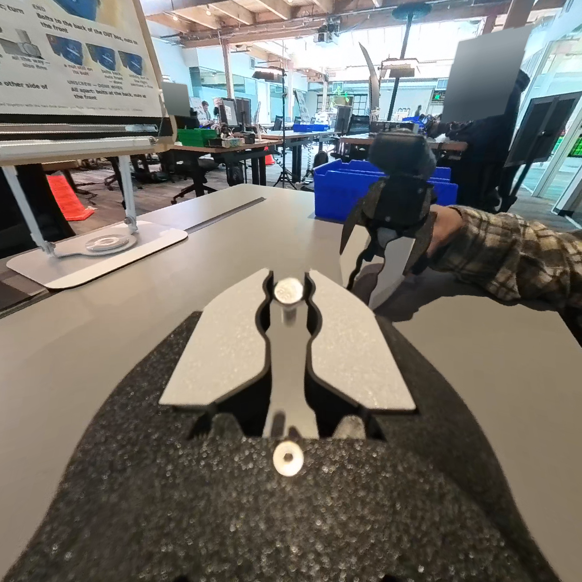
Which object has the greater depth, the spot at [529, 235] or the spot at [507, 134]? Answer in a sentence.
The spot at [507, 134] is deeper.

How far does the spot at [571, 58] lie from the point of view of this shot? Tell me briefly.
About 147.9 inches from the camera.

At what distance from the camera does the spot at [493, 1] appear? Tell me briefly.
175.7 inches from the camera.

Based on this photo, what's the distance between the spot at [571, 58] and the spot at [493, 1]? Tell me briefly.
77.1 inches or so.

